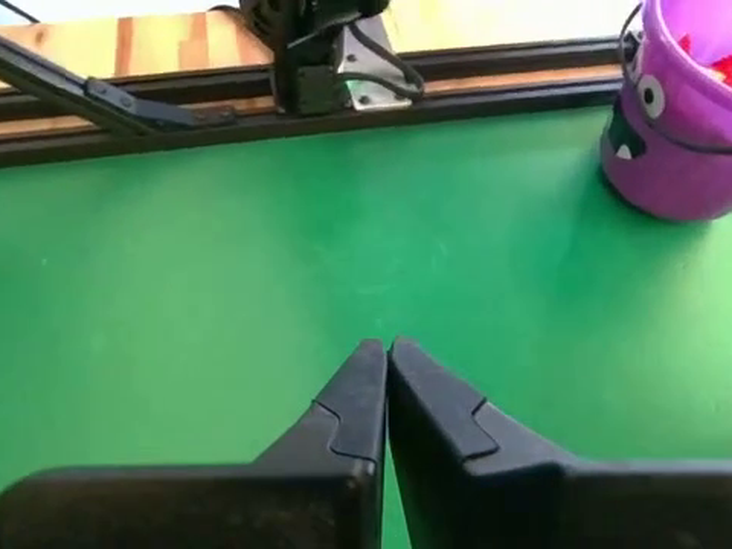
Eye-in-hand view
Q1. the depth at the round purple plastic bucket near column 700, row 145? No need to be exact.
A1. 0.31m

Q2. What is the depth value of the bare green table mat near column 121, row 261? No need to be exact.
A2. 0.35m

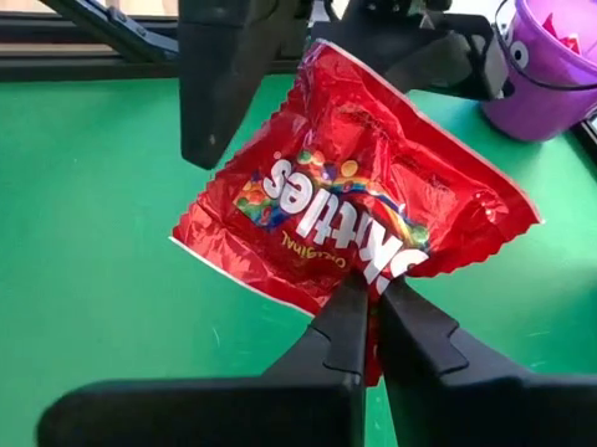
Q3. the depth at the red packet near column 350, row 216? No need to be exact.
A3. 0.11m

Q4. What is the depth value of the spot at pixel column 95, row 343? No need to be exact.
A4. 0.28m

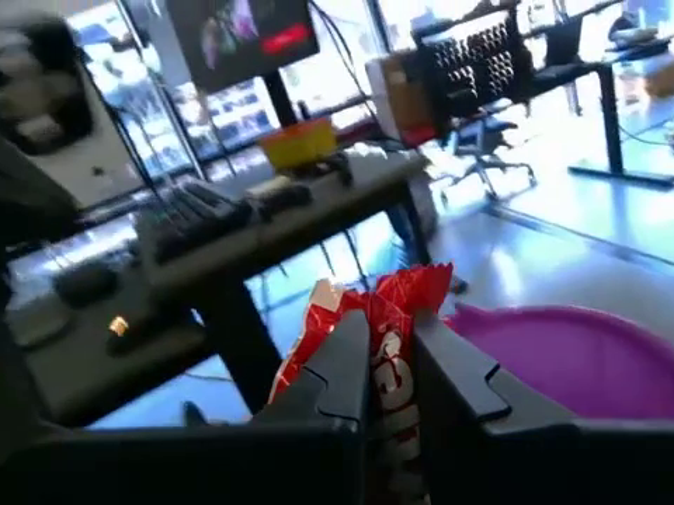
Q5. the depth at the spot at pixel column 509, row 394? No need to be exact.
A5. 0.07m

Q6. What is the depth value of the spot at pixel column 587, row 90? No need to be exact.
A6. 3.59m

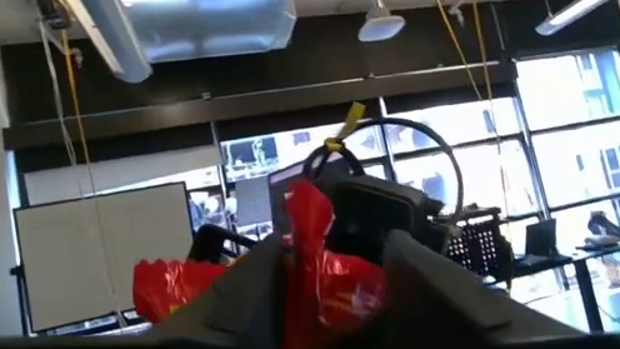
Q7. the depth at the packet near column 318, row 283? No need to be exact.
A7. 0.10m

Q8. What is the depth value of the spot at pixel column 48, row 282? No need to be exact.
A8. 2.80m

